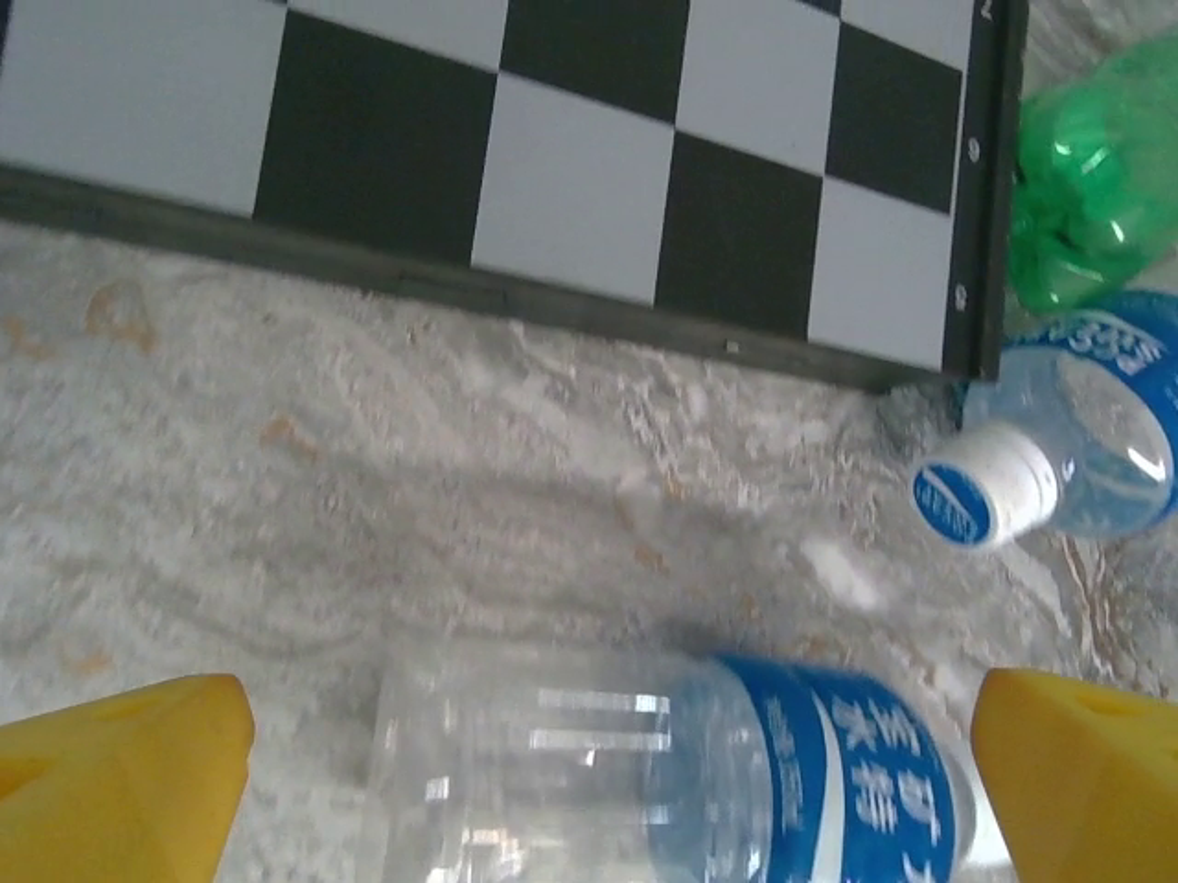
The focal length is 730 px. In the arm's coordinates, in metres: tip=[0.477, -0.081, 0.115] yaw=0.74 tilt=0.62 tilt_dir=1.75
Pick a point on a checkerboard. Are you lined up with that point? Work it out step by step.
Checkerboard: pixel (755, 175)
Going straight down, the gripper lands at: (474, 607)
Error right in the image ≈ 0.055 m
Error up in the image ≈ 0.102 m
Image right, in the arm's axes = (cos(yaw), sin(yaw)) = (cos(0.74), sin(0.74)) = (0.738, 0.674)
Image up, in the arm's axes = (-sin(yaw), cos(yaw)) = (-0.674, 0.738)
Move = error right × image right + error up × image up = 0.055 × (0.738, 0.674) + 0.102 × (-0.674, 0.738) = (-0.028, 0.112) m
Target = tip + move = (0.477, -0.081) + (-0.028, 0.112) = (0.449, 0.031) m
Length of the move = √((-0.028)² + 0.112²) = 0.115 m
Lined up (within 0.02 m)? 0.115 ≥ 0.02, so no
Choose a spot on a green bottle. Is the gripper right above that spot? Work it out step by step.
Green bottle: pixel (1097, 137)
Going straight down, the gripper lands at: (474, 607)
Error right in the image ≈ 0.149 m
Error up in the image ≈ 0.121 m
Image right, in the arm's axes = (cos(yaw), sin(yaw)) = (cos(0.74), sin(0.74)) = (0.738, 0.674)
Image up, in the arm's axes = (-sin(yaw), cos(yaw)) = (-0.674, 0.738)
Move = error right × image right + error up × image up = 0.149 × (0.738, 0.674) + 0.121 × (-0.674, 0.738) = (0.028, 0.190) m
Target = tip + move = (0.477, -0.081) + (0.028, 0.190) = (0.505, 0.109) m
Length of the move = √(0.028² + 0.190²) = 0.192 m
Lined up (within 0.02 m)? 0.192 ≥ 0.02, so no
